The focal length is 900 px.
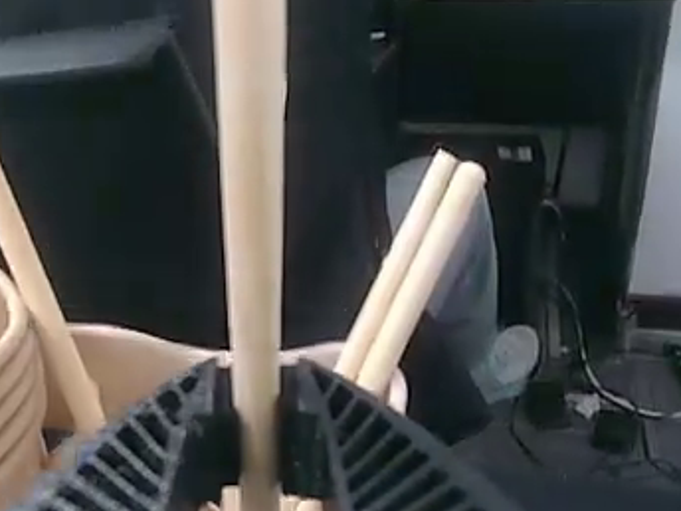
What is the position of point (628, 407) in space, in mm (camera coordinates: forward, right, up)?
(955, 306, -161)

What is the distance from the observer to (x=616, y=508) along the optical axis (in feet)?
1.21

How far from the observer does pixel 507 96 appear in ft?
3.34

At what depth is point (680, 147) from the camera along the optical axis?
1079 millimetres

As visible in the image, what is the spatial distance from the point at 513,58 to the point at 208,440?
933 millimetres

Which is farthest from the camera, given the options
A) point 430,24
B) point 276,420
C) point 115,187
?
point 430,24

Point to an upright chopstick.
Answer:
[242, 103]

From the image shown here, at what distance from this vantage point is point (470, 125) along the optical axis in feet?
3.38

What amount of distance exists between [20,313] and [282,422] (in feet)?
0.26

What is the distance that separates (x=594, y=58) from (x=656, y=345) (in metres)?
0.34

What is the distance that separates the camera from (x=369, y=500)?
0.10 m

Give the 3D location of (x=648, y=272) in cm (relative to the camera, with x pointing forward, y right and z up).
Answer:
(113.2, 38.7, -2.1)

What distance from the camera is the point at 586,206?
3.575ft

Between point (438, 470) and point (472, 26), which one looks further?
point (472, 26)

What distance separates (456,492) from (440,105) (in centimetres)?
94.2

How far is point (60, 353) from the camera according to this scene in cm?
19.3

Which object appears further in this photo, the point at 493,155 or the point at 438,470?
the point at 493,155

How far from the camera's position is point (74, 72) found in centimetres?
32.8
